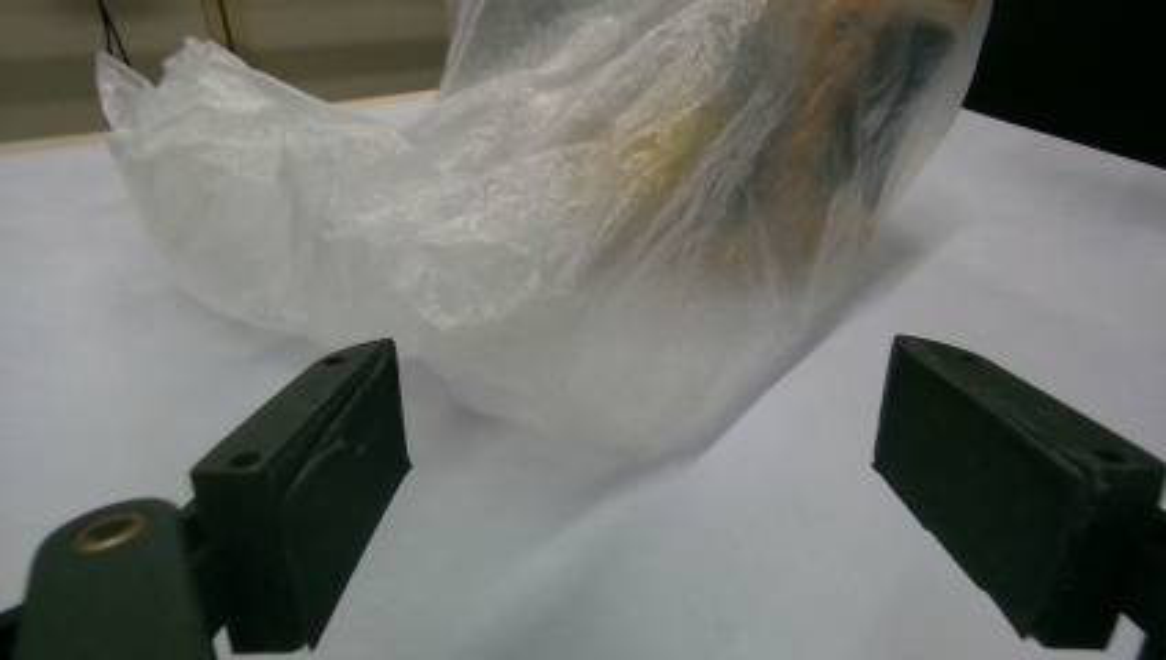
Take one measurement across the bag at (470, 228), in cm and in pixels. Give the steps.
Physical span ~ 29.8 cm
Edge pixels: (149, 228), (875, 228)
Span in the image = 875 - 149 = 726 px
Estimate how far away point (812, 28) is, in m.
0.195
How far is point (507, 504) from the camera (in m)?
0.175
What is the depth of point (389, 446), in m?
0.089
